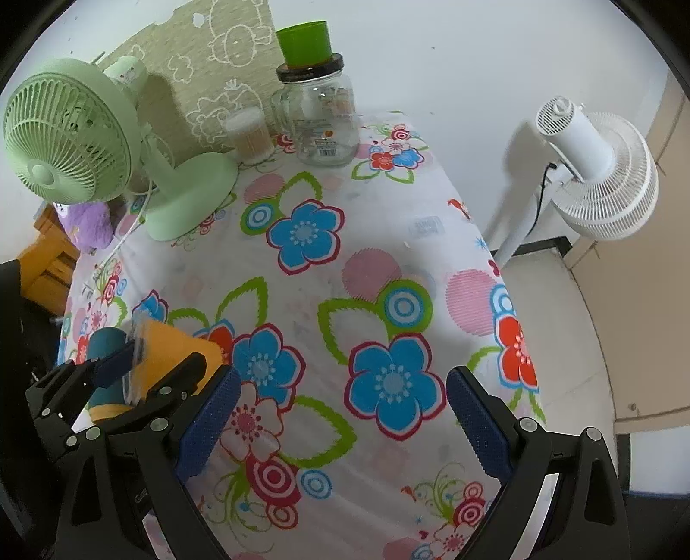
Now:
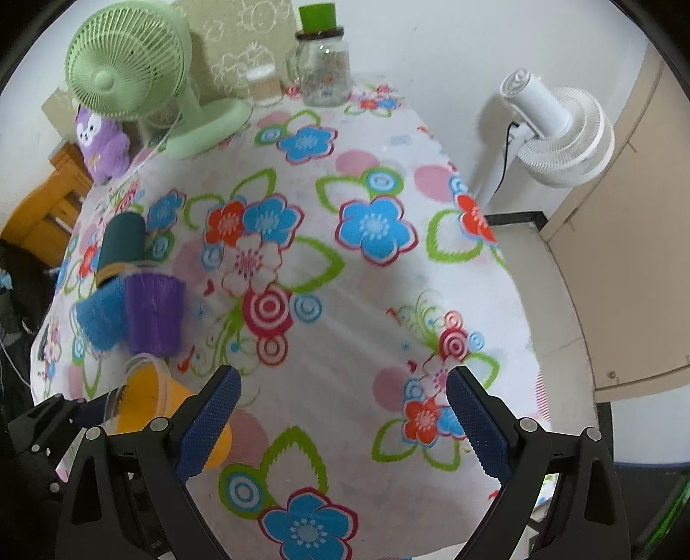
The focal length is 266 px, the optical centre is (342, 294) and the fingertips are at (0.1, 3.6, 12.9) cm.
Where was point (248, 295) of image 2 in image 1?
[250, 460]
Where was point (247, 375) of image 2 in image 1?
[260, 531]
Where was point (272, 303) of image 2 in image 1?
[277, 474]
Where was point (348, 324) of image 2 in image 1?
[360, 502]
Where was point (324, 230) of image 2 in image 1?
[331, 390]
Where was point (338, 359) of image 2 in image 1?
[349, 531]
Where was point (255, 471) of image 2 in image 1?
out of view
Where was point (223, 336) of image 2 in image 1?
[231, 495]
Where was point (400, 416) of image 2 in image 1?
out of view
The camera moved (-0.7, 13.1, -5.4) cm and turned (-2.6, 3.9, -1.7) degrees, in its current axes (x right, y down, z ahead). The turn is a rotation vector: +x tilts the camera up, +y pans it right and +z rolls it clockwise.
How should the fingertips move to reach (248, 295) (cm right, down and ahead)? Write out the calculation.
In image 1: (250, 460)
Lens distortion: too large to triangulate
Depth ≈ 23.9 cm
Right of the camera ≈ -8.8 cm
Down from the camera ≈ 0.1 cm
Offset = (right, down, depth) - fingertips = (-8.8, 0.1, 23.9) - (0.1, 3.6, 12.9) = (-8.9, -3.5, 11.0) cm
If I closed now, would that point be between the fingertips? no
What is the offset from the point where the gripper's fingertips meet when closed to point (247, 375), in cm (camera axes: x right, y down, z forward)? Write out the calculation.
In image 1: (260, 531)
Lens distortion: too large to triangulate
Depth ≈ 21.2 cm
Right of the camera ≈ -8.2 cm
Down from the camera ≈ 7.0 cm
Offset = (right, down, depth) - fingertips = (-8.2, 7.0, 21.2) - (0.1, 3.6, 12.9) = (-8.3, 3.4, 8.3) cm
If I closed now, would that point be between the fingertips? no
